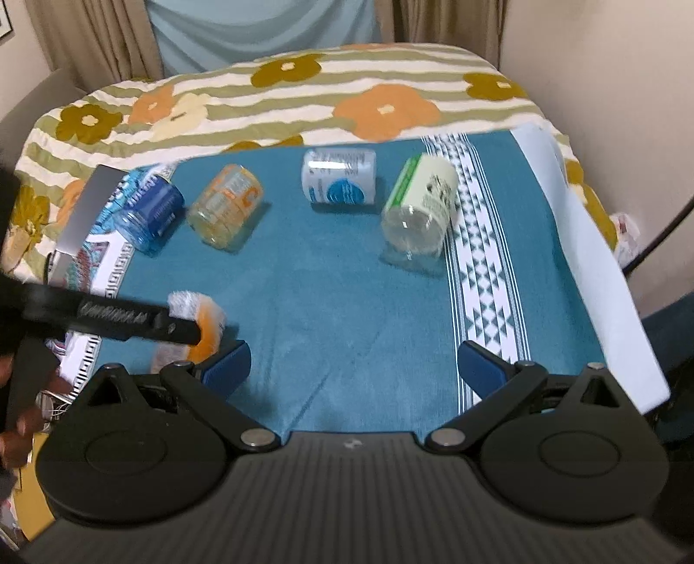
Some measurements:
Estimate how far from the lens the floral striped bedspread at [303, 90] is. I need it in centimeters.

89.0 centimeters

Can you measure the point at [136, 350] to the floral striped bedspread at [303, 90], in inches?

34.6 inches

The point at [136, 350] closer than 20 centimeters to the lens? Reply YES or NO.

NO

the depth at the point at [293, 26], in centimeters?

121.7 centimeters

